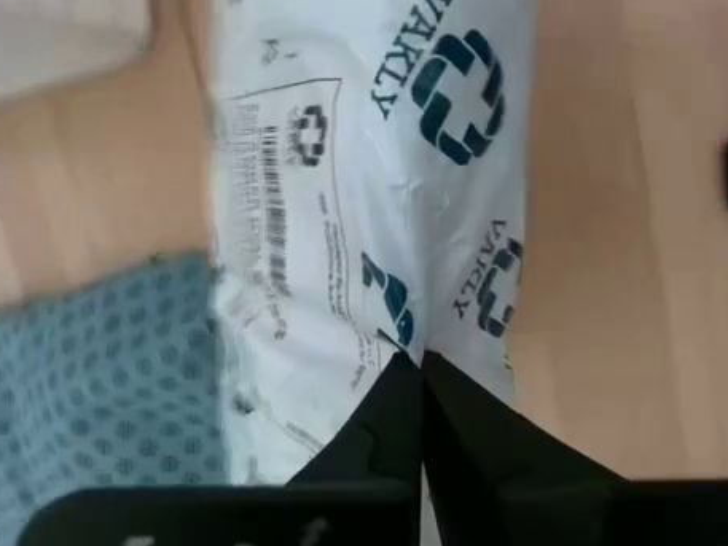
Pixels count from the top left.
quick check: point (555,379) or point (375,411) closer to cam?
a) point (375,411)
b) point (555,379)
a
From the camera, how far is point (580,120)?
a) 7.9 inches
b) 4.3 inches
a
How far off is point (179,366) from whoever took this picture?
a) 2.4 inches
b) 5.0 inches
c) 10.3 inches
c
